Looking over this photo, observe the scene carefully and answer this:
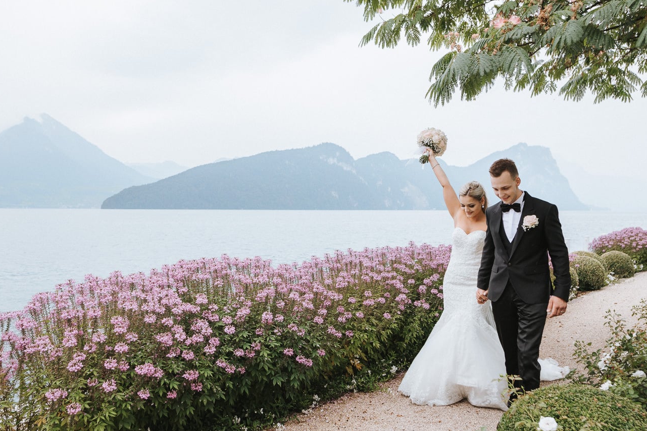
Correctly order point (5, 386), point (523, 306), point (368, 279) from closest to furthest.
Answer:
point (5, 386), point (523, 306), point (368, 279)

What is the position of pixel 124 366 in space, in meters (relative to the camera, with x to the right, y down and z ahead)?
(-1.54, 1.17, 3.02)

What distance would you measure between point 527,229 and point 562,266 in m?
0.40

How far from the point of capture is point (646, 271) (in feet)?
39.8

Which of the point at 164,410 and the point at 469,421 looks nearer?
the point at 164,410

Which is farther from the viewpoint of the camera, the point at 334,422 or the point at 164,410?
the point at 334,422

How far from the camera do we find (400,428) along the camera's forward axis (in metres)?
3.90

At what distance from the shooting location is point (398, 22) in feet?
13.4

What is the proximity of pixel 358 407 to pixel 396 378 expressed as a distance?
92 cm

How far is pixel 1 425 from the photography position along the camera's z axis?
2671 millimetres

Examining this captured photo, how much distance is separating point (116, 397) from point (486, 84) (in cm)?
403

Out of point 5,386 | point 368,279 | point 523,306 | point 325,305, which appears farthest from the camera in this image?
point 368,279

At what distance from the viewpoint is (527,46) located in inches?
151

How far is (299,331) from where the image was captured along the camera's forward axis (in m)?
3.94

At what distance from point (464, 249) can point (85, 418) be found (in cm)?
386

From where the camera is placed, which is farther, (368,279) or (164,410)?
(368,279)

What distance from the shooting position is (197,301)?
3606 mm

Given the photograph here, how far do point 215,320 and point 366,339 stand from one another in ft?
6.08

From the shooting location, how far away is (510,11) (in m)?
3.95

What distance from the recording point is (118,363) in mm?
3113

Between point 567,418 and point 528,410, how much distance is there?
19 cm

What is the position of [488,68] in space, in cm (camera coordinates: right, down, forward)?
(123, -110, 304)

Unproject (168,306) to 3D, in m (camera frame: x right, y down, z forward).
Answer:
(-1.43, 0.83, 3.61)
